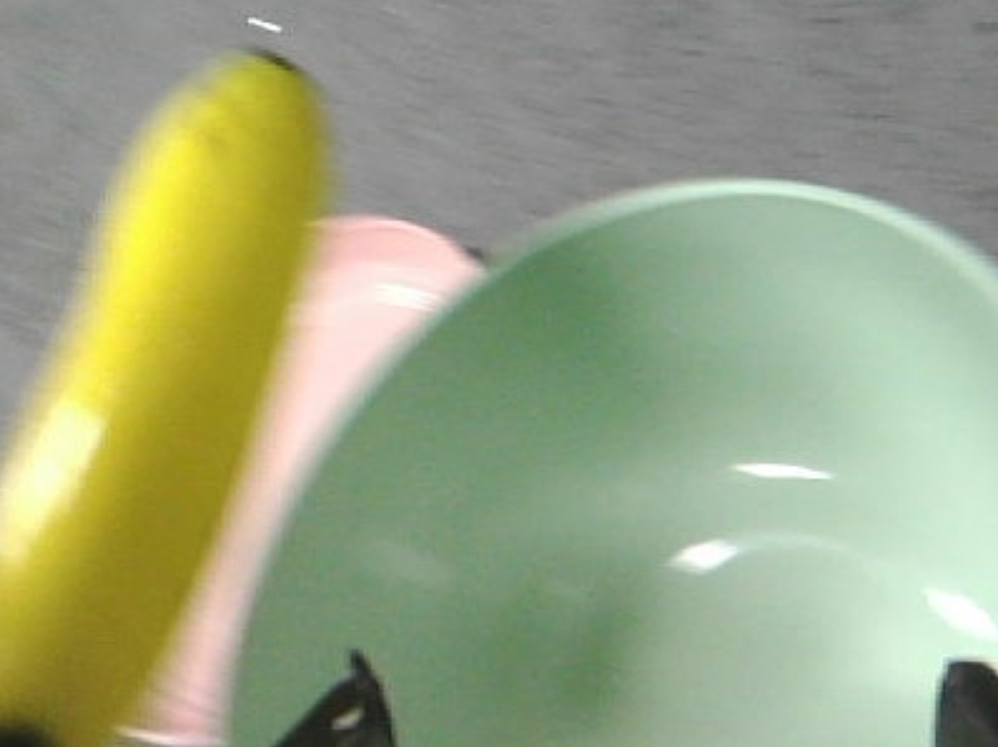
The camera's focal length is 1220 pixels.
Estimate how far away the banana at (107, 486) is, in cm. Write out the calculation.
Physical size ≈ 13.9 cm
Edge pixels: (2, 725), (293, 67)
Size in the image = √((293 - 2)² + (725 - 67)²) = 719 px
Distance from the camera = focal length · physical size / size in the image = 1220 · 13.9 / 719 = 23.6 cm
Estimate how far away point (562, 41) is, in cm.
51.1
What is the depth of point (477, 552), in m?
0.323
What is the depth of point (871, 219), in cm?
24.9
